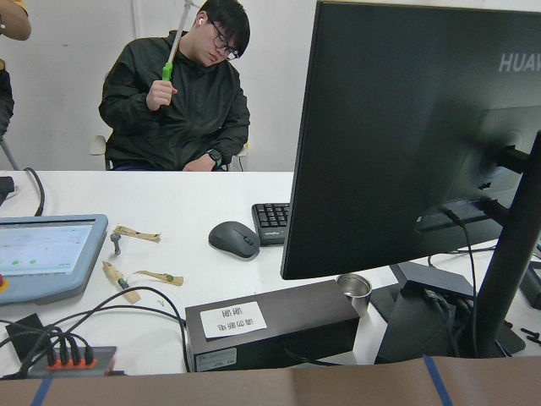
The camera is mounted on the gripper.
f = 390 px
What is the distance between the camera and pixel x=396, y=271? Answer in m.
0.634 metres
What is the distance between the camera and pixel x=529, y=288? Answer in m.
0.667 metres
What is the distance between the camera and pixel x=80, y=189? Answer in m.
0.930 metres
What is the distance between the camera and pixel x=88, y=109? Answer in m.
2.128 metres
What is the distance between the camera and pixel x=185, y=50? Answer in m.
1.445 metres
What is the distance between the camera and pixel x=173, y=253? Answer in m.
0.735 metres
